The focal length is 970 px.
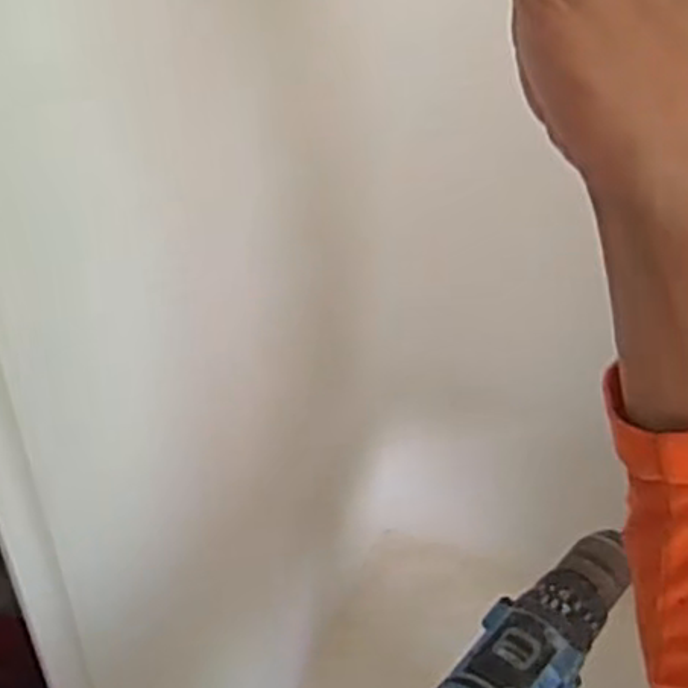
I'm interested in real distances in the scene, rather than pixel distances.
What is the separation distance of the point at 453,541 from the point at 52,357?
633mm

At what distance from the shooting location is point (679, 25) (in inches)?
8.98

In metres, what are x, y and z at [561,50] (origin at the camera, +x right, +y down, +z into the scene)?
(0.052, -0.070, 0.237)

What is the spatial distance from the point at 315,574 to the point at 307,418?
17.6 centimetres

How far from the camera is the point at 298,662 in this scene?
0.802 meters

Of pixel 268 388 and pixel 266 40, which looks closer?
pixel 266 40

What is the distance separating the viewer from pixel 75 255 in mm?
374

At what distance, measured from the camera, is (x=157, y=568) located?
505 mm

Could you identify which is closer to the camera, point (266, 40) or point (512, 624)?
point (266, 40)

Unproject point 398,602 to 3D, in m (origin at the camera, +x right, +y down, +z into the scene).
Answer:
(0.050, 0.239, 0.898)

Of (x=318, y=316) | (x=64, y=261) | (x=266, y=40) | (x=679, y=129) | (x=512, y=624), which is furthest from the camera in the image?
(x=318, y=316)

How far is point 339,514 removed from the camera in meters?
0.806

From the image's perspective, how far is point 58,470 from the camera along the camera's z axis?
39.9 centimetres

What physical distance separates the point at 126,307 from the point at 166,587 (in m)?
0.177

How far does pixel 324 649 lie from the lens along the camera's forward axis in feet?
2.832

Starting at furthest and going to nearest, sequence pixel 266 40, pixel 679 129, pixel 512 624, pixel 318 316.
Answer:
pixel 318 316, pixel 512 624, pixel 266 40, pixel 679 129

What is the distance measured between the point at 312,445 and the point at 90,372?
318 millimetres

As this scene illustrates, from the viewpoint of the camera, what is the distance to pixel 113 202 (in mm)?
390

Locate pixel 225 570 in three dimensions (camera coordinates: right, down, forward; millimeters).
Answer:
(-73, 139, 592)

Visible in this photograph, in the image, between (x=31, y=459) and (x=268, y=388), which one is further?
(x=268, y=388)

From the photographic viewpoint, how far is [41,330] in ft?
1.191

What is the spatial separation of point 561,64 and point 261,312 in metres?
0.339

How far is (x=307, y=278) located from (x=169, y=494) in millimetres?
172
